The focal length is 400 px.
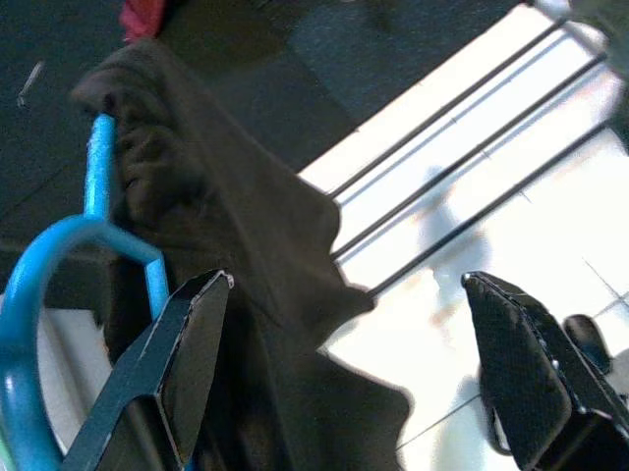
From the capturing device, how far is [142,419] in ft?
0.214

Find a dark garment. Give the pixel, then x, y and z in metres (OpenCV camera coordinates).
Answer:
(226, 245), at (-0.035, 0.004, 0.151)

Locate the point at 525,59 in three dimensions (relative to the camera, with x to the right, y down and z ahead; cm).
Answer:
(44.7, -37.8, 85.3)

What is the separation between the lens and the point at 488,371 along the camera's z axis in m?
0.095

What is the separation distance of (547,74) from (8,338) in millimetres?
999

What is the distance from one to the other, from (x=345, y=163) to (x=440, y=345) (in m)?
0.427

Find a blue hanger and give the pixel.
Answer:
(18, 339)

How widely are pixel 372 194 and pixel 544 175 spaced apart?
13.64 inches

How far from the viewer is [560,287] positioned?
753 mm

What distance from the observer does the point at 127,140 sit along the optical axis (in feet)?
0.465

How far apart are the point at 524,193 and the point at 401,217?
0.815ft

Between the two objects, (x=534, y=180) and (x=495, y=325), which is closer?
(x=495, y=325)

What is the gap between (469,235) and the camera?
80.8 centimetres

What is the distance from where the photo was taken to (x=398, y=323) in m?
0.804

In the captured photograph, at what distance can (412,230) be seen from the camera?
831 millimetres

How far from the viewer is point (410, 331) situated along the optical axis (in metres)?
0.797

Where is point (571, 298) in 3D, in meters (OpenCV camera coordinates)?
(0.477, 0.122, 0.745)

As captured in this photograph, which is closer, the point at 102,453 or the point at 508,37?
the point at 102,453

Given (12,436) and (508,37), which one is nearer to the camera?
(12,436)
